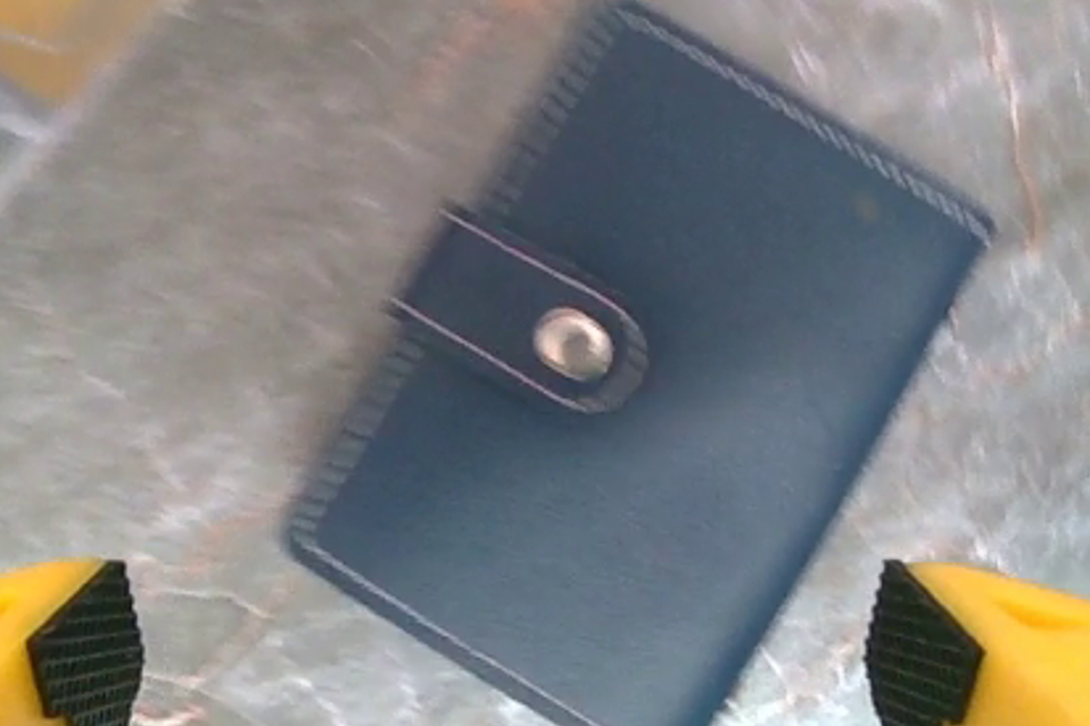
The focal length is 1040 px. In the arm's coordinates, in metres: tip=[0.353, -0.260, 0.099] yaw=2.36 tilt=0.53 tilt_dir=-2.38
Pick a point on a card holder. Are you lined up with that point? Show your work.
Card holder: pixel (647, 489)
Spot straight below the gripper: (502, 482)
Error right in the picture ≈ 0.023 m
Error up in the picture ≈ -0.002 m
Picture right, in the arm's axes = (cos(yaw), sin(yaw)) = (cos(2.36), sin(2.36)) = (-0.710, 0.704)
Picture up, in the arm's axes = (-sin(yaw), cos(yaw)) = (-0.704, -0.710)
Move = error right × picture right + error up × picture up = 0.023 × (-0.710, 0.704) + (-0.002) × (-0.704, -0.710) = (-0.015, 0.018) m
Goal = tip + move = (0.353, -0.260) + (-0.015, 0.018) = (0.338, -0.242) m
Length of the move = √((-0.015)² + 0.018²) = 0.023 m
Lined up (within 0.02 m)? 0.023 ≥ 0.02, so no
